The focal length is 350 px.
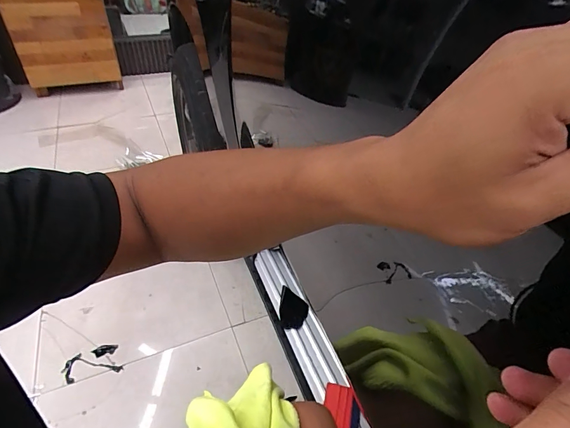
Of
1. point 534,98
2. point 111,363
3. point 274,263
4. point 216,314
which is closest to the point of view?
point 534,98

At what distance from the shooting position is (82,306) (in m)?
1.283

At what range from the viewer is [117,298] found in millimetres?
1318

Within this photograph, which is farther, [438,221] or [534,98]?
[438,221]

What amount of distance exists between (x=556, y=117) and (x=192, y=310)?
1.345 metres

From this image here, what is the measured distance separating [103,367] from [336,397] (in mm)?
801

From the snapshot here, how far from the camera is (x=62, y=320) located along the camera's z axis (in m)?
1.244

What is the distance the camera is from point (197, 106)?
125.6 centimetres

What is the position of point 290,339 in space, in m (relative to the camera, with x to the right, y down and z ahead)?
(0.013, 0.298, 0.840)

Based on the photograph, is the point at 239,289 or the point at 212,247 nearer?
the point at 212,247

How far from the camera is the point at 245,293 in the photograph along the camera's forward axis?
51.66 inches

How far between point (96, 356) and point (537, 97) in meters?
1.348

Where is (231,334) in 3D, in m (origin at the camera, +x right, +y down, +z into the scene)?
(-0.184, 0.414, 1.215)

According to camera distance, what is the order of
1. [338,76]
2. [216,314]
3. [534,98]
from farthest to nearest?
1. [338,76]
2. [216,314]
3. [534,98]

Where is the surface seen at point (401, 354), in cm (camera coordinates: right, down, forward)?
(20.9, 25.3, 63.5)

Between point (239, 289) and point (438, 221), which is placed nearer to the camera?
point (438, 221)

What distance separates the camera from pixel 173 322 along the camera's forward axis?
1300mm

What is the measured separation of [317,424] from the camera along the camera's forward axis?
1.809 ft

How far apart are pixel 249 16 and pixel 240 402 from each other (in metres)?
1.765

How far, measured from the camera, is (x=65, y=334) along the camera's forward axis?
3.939ft

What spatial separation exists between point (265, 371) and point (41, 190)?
1.680 ft

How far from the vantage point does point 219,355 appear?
1158mm

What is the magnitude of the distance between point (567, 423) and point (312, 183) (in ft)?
0.469
